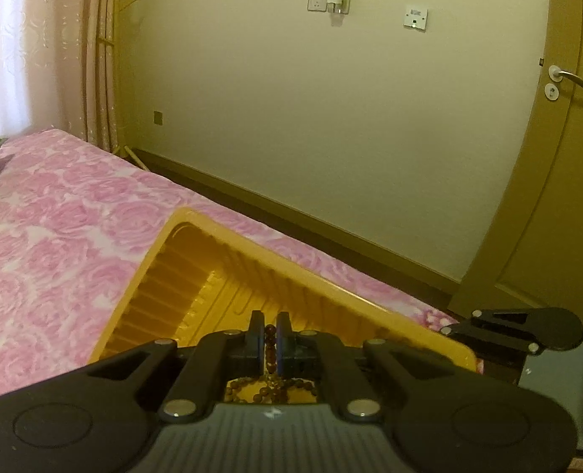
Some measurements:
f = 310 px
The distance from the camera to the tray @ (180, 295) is 11 in.
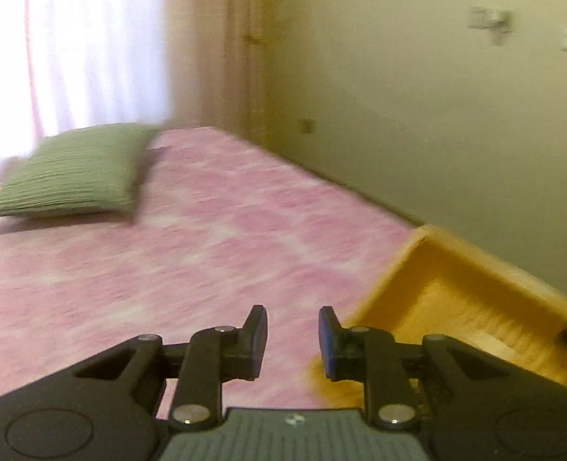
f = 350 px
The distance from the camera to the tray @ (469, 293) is 13 in.
